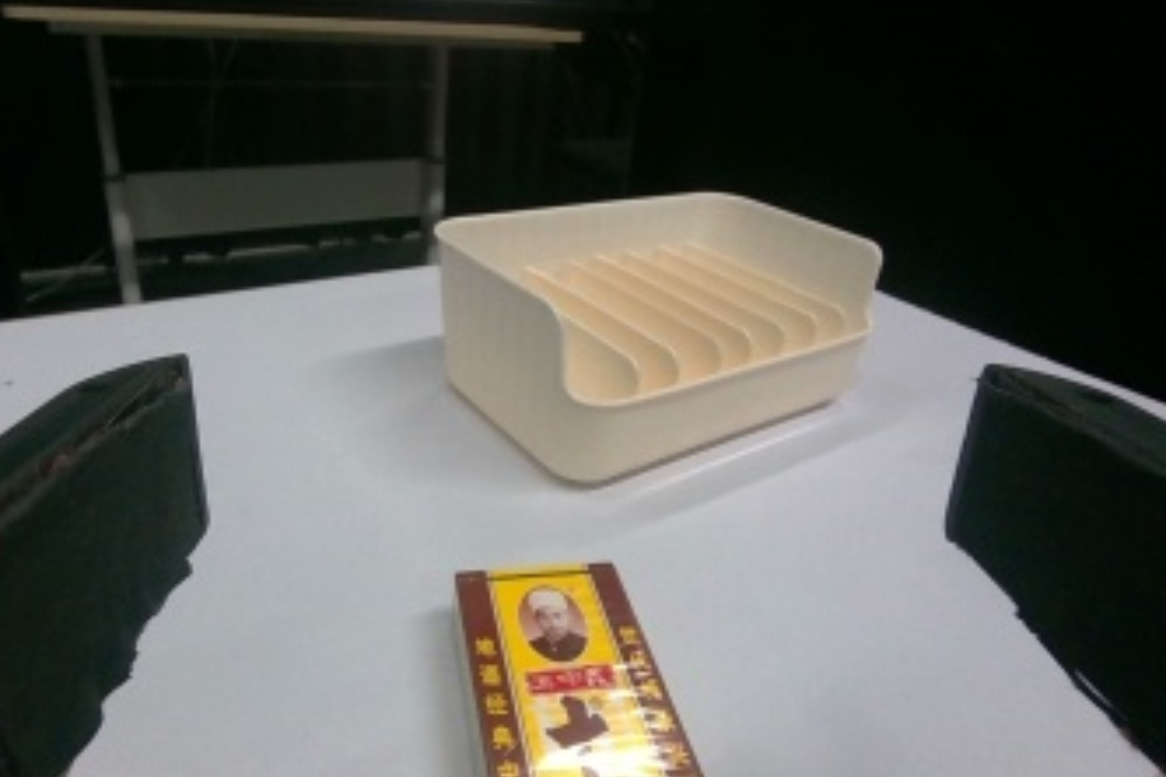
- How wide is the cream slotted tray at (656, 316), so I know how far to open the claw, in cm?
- That'd be about 25.0 cm.
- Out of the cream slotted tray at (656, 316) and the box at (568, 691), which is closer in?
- I'd say the box.
